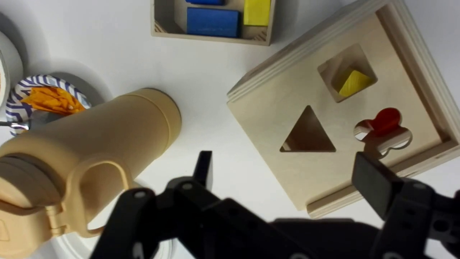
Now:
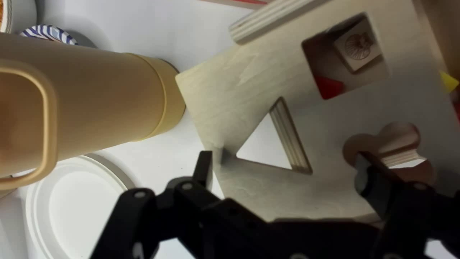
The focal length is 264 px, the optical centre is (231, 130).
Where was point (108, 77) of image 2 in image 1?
[132, 129]
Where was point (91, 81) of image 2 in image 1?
[125, 138]
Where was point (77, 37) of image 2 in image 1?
[68, 77]
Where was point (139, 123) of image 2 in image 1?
[156, 152]
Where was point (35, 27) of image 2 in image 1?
[30, 78]
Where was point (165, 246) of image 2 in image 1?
hidden
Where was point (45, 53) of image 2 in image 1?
[93, 129]
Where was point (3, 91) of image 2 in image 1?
[92, 173]
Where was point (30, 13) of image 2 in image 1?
[18, 63]
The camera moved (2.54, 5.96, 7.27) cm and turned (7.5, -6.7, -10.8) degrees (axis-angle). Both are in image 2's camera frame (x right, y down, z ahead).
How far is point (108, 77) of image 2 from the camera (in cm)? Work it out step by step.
In image 1: (132, 129)
Lens distortion: small
Corrected for the turn = (132, 129) rotated by (-7.5, 6.7, 10.8) degrees = (164, 148)
Shift in y = 148 − 77 = 71 px
Pixels from centre = 148 − 130 = 18 px
Depth = (focal length × move down − pixels from centre × move ahead) ÷ shift = (264 × 5.96 − 18 × 7.27) ÷ 71 = (1573.44 − 130.86) ÷ 71 = 1442.58 ÷ 71 = 20.3 cm
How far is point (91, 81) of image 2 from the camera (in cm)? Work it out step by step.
In image 1: (125, 138)
Lens distortion: small
Corrected for the turn = (125, 138) rotated by (-7.5, 6.7, 10.8) degrees = (156, 155)
Shift in y = 155 − 81 = 74 px
Pixels from centre = 155 − 130 = 25 px
Depth = (focal length × move down − pixels from centre × move ahead) ÷ shift = (264 × 5.96 − 25 × 7.27) ÷ 74 = (1573.44 − 181.75) ÷ 74 = 1391.69 ÷ 74 = 18.8 cm
